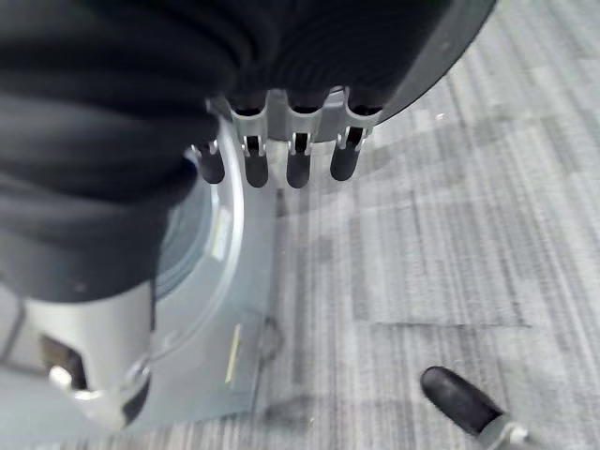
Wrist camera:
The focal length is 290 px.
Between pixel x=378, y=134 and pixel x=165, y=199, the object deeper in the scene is pixel x=378, y=134.
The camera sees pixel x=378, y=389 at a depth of twenty inches.
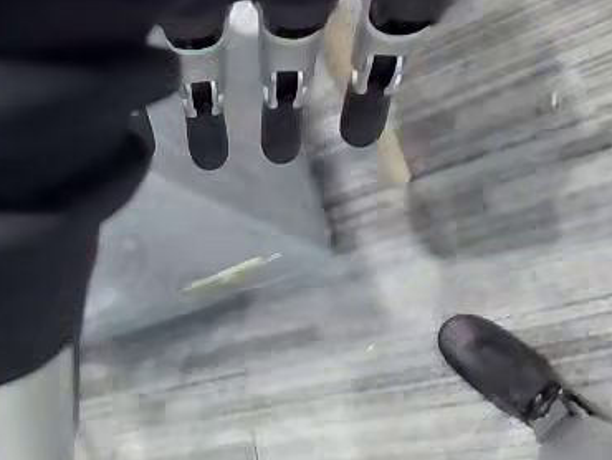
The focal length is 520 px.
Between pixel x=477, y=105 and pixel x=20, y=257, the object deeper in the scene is pixel x=477, y=105.
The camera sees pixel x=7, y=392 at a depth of three inches.
